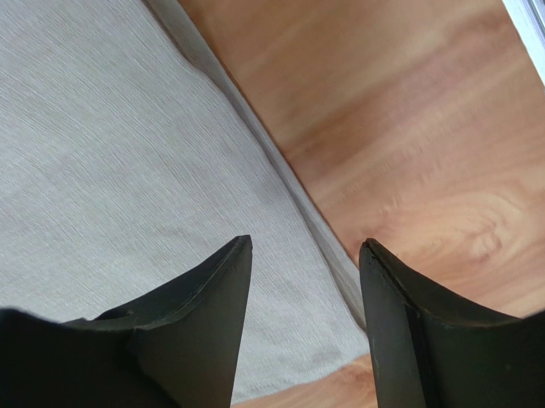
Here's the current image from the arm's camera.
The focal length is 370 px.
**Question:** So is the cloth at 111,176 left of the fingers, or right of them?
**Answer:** Left, no doubt.

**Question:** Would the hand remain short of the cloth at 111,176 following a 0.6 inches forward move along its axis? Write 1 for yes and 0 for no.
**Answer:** 1

